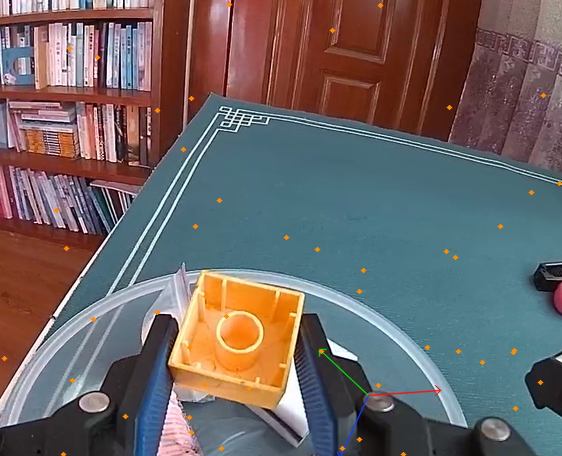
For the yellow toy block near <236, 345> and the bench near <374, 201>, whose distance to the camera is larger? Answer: the bench
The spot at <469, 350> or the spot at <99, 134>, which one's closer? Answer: the spot at <469, 350>
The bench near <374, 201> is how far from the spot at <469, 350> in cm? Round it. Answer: 19 cm
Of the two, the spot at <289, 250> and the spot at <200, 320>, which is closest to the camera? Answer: the spot at <200, 320>
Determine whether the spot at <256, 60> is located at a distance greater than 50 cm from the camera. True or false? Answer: true
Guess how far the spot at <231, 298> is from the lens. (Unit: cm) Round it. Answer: 11 cm
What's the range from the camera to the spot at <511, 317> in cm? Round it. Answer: 29 cm
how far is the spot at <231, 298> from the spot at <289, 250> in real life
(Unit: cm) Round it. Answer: 21 cm
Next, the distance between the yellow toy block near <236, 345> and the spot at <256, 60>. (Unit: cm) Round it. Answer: 117 cm
